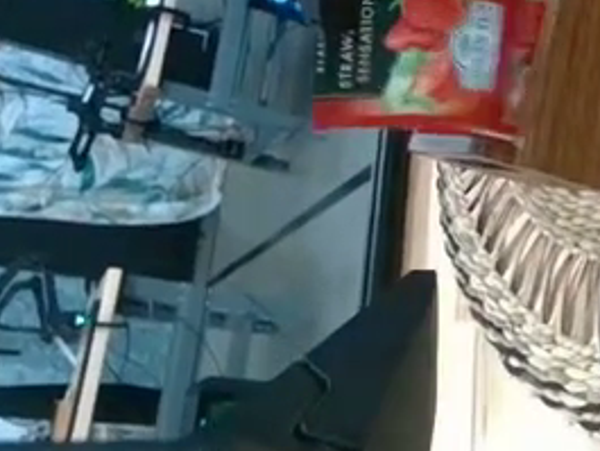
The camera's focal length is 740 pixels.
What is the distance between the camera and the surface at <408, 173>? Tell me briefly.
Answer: About 0.49 meters.
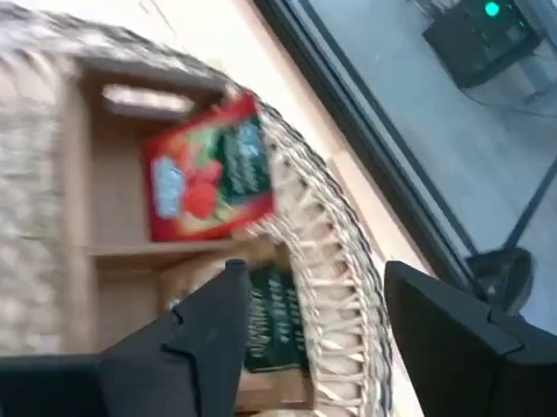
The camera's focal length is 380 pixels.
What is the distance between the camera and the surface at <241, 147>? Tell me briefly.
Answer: About 0.18 meters.
